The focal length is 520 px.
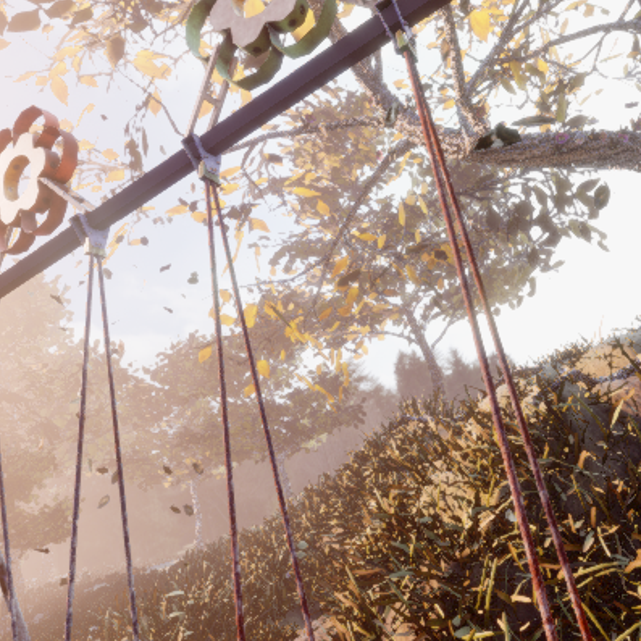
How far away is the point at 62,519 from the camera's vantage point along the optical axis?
31.1 m

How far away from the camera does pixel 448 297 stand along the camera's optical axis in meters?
47.1

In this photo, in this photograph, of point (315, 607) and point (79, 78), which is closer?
point (315, 607)

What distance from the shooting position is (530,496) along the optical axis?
8200 millimetres

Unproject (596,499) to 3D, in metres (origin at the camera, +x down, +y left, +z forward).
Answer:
(2.47, -3.86, 7.01)

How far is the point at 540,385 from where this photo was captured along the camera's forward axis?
8198mm

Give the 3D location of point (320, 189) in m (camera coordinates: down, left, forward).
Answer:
(-10.79, -0.19, 41.68)

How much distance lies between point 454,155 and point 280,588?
13912 millimetres

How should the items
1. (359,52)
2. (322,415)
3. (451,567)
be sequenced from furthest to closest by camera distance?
(322,415) → (451,567) → (359,52)

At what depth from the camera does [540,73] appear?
755 inches

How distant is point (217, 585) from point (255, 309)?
9.39 metres

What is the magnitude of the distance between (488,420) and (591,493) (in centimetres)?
562

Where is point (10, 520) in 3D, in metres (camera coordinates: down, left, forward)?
(11.32, 17.54, 32.21)

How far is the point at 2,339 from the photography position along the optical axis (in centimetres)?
4499

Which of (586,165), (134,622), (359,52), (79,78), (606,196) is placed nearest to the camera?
(359,52)

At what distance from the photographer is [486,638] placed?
24.4ft

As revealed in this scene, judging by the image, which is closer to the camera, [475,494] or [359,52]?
[359,52]

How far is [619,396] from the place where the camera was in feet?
28.0

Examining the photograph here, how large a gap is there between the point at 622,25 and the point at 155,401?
48.7 metres

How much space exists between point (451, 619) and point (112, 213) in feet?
23.0

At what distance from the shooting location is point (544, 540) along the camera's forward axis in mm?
7892

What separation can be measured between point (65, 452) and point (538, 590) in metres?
55.9

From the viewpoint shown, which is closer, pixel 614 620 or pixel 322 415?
pixel 614 620
